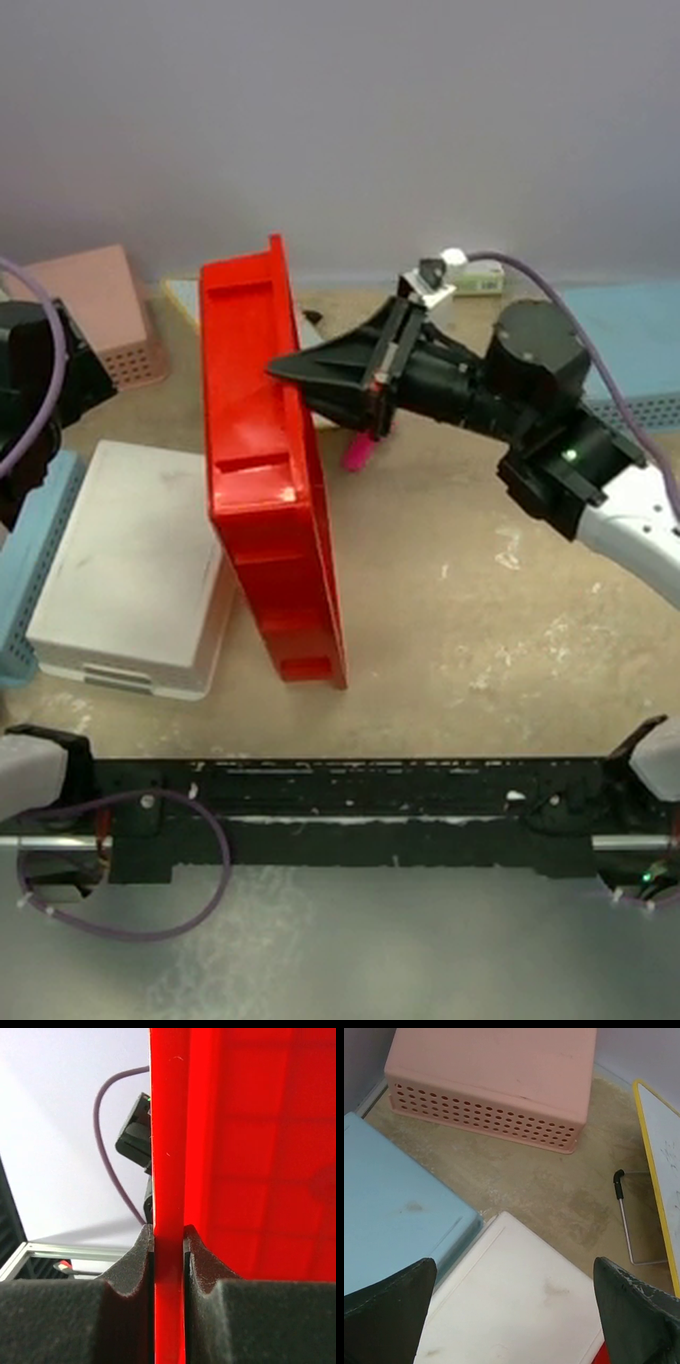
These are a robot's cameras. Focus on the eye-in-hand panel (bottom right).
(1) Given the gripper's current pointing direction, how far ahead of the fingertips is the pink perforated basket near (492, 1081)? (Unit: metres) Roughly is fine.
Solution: 0.31 metres more.
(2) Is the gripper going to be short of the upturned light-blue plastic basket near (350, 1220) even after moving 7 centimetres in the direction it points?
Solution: Yes
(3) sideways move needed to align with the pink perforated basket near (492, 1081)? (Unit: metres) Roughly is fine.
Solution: Close to 0.04 metres to the left.
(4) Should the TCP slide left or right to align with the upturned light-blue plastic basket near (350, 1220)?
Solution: I'd say left.
